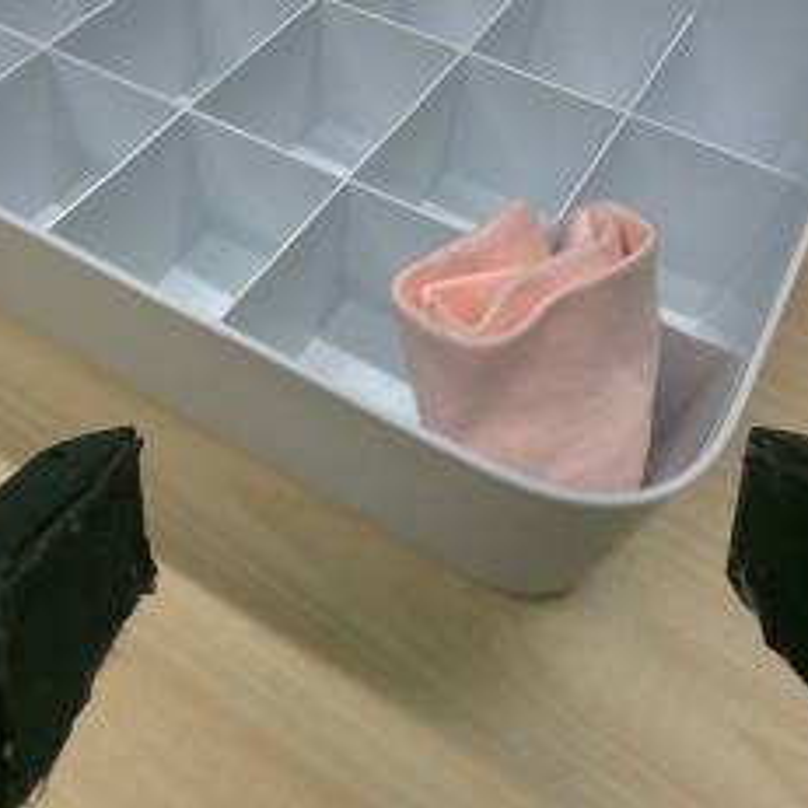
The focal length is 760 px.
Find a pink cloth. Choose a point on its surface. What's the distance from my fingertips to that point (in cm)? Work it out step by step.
Where the fingertips would meet: pixel (433, 463), depth ≈ 11.2 cm
Pink cloth: pixel (543, 344), depth ≈ 17.3 cm
Forward = object depth - fingertip depth = 17.3 - 11.2 = 6.1 cm
Right of the fingertips ≈ 3.0 cm
Down from the fingertips ≈ -2.3 cm
Distance = √(forward² + right² + down²) = √(6.1² + 3.0² + (-2.3)²) = 7.2 cm
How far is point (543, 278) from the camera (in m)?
0.17
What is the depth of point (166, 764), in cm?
19.6
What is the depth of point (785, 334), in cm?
28.5
